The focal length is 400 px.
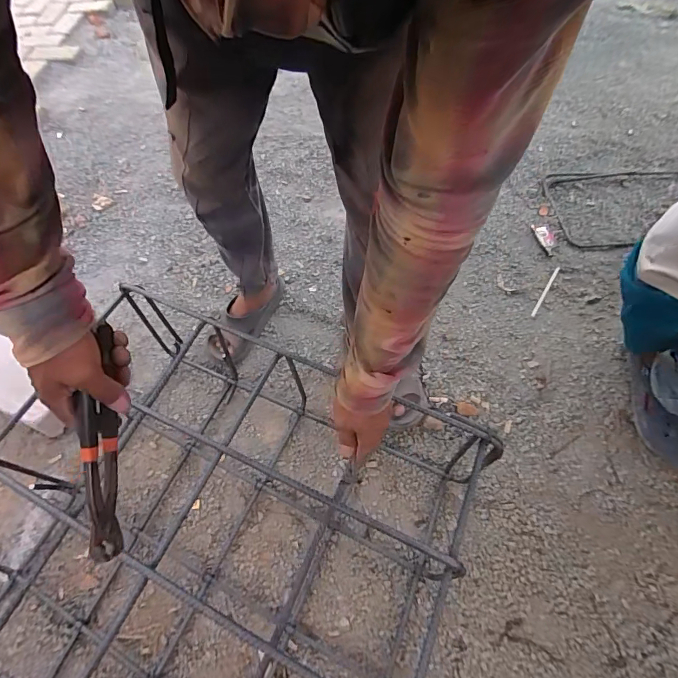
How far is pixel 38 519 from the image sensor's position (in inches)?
30.37

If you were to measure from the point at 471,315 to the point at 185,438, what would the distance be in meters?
0.69

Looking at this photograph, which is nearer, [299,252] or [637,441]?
[637,441]

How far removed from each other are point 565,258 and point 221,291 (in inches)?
33.81

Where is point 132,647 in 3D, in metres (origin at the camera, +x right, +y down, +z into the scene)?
(-0.333, 0.496, 0.669)

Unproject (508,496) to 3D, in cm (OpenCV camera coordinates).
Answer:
(31.0, 28.7, 75.3)

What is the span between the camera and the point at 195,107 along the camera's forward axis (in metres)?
0.54

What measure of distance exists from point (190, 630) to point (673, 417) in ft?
3.00

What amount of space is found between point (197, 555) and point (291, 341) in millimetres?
458

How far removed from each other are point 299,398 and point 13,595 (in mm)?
589

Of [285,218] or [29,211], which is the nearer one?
[29,211]

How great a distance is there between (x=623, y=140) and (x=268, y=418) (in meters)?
1.27

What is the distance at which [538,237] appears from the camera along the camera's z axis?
103.3 cm

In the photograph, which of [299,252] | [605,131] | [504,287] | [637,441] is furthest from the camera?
[605,131]

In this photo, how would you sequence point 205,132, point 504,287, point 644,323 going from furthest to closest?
point 504,287 → point 644,323 → point 205,132

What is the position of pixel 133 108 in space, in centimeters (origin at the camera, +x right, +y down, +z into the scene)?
(-72.6, -81.5, 139.1)

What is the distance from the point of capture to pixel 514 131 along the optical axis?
0.866 feet

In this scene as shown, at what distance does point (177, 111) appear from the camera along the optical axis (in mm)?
564

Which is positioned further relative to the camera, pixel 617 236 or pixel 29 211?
pixel 617 236

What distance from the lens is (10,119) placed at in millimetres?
284

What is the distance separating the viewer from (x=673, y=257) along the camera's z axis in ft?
1.92

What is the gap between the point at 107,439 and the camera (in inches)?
15.65

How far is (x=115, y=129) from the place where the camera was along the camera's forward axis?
132.7 cm
